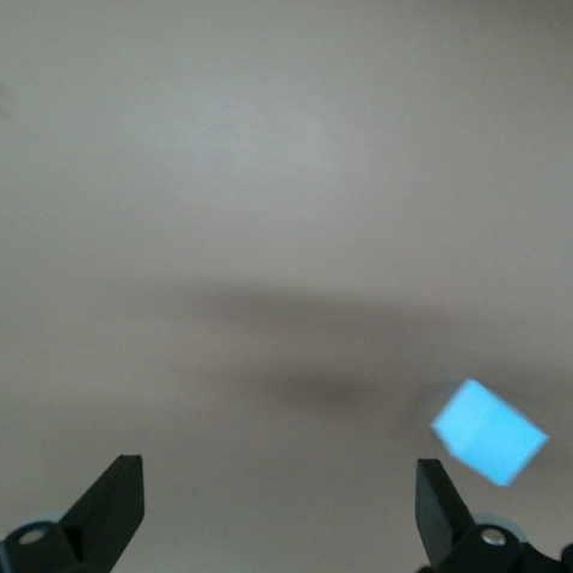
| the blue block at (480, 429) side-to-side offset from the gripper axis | 0.15 m right |
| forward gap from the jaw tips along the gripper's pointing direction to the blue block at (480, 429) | 0.21 m |
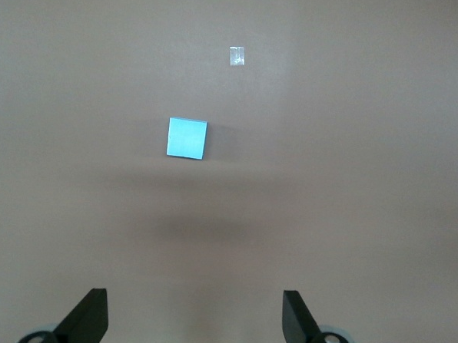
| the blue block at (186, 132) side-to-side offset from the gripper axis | 0.04 m left |
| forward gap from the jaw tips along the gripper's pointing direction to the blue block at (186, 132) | 0.34 m |
